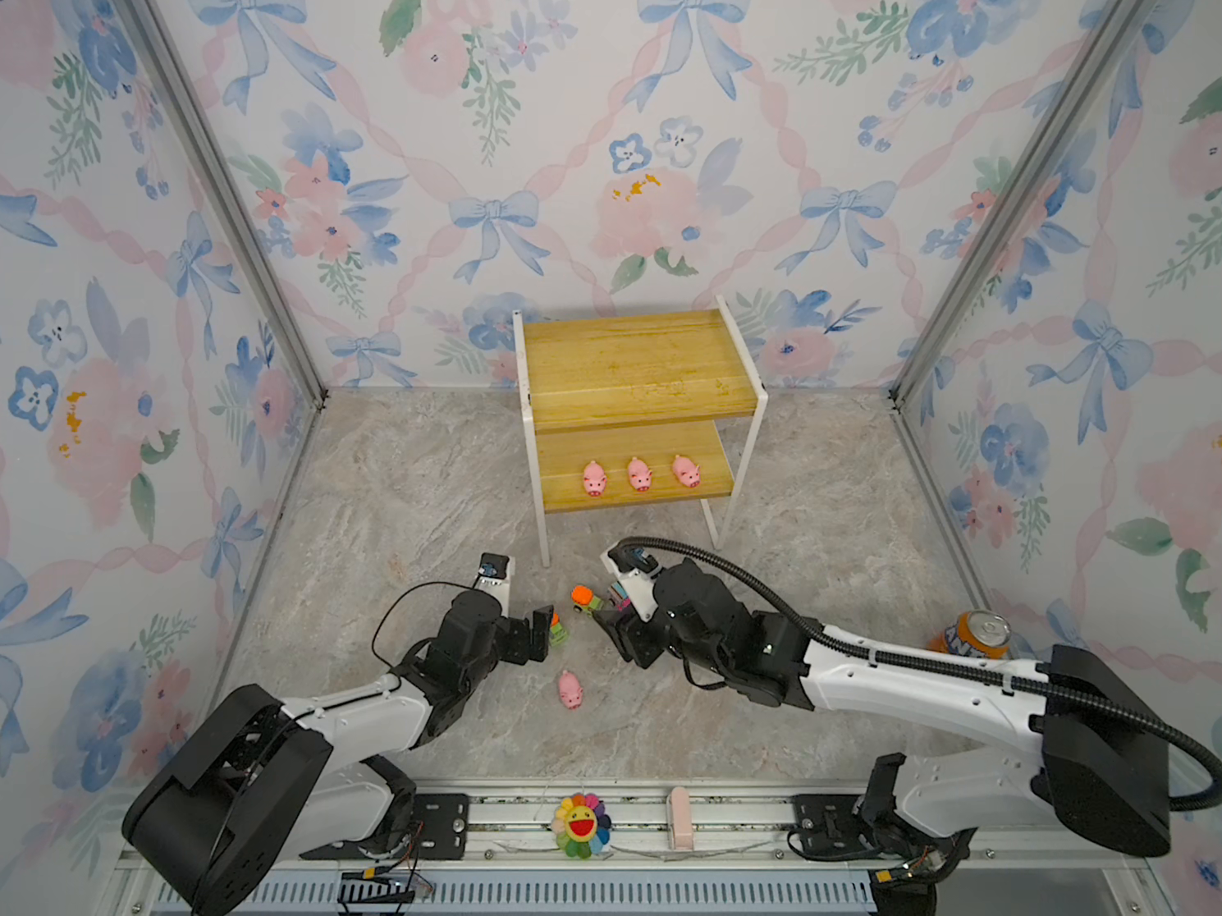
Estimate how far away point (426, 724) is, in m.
0.631
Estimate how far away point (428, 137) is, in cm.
88.7
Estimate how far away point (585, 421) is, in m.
0.736
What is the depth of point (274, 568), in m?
0.990
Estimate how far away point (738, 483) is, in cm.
85.9
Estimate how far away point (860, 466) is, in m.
1.110
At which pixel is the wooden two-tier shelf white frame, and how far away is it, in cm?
(612, 392), 76.8 cm
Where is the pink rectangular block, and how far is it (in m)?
(681, 797), 0.753 m
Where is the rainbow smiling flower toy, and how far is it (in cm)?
(582, 825), 75.6 cm
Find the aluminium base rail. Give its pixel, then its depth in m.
(382, 853), 0.675 m
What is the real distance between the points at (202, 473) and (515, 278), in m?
0.576
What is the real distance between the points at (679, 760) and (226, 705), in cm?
57.1
